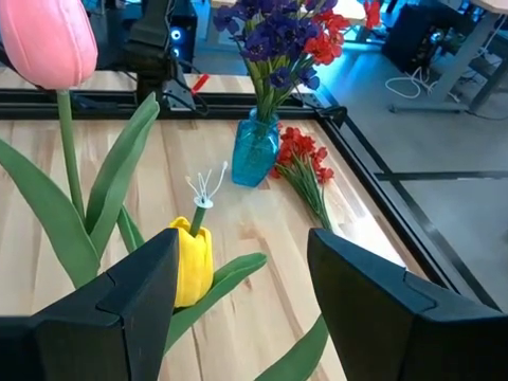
Q1. A list of the two items meant to run from right to left was accidentally written left to right. Which item heads that mistaken list, the leaf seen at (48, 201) or the vase?
A1. the leaf

Q2. To push the pink tulip-like bud toward the vase, should I put my hand on the left or right side of the pink tulip-like bud, as seen from the camera?
A2. left

Q3. Moving straight from the camera at a steady speed, which of the pink tulip-like bud or the vase would be reached sooner?
A3. the pink tulip-like bud

Q4. If the image is covered over from the top downward, is the vase hidden before the leaf?
A4. yes

Q5. If the photo were rotated 90 degrees clockwise, which would be further left: the leaf or the vase?
A5. the leaf

Q6. If both were identical tools, which would look smaller to this wrist camera, the vase or the leaf?
A6. the vase

